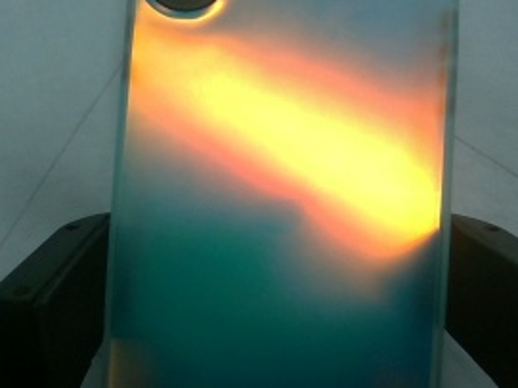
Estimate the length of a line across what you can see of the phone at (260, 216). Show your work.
Real span ≈ 6.8 cm
Edge pixels: (113, 210), (445, 224)
Span in the image = √((445 - 113)² + (224 - 210)²) = 332 px
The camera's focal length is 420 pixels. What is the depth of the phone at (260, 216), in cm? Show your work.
Depth = focal length · real span / span in the image = 420 · 6.8 / 332 = 8.6 cm
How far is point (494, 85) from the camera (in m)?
0.10
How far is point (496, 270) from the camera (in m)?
0.07
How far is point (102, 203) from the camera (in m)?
0.10
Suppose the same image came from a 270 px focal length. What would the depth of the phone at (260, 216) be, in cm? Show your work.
Depth = focal length · real span / span in the image = 270 · 6.8 / 332 = 5.5 cm
